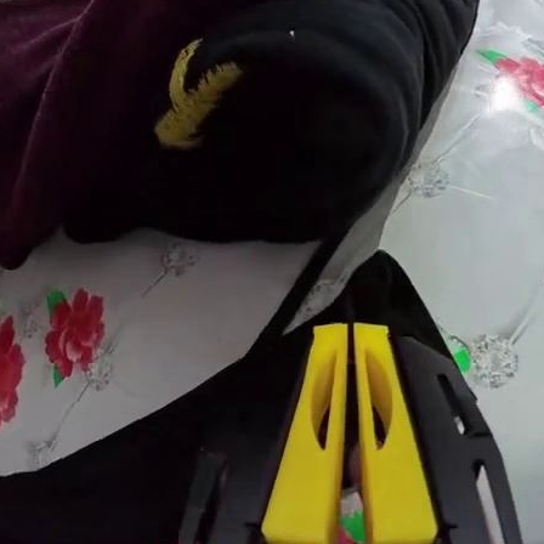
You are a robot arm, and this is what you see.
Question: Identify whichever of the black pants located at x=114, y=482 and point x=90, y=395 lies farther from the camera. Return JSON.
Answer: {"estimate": "point x=90, y=395"}

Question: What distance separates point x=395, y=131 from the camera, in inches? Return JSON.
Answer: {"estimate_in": 5.0}

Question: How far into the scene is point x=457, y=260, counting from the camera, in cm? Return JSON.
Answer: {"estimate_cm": 19.0}

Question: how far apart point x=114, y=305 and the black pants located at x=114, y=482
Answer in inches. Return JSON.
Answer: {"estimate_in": 5.3}

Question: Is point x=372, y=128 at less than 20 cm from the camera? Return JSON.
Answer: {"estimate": true}

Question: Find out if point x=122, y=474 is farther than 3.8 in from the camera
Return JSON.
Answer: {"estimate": true}

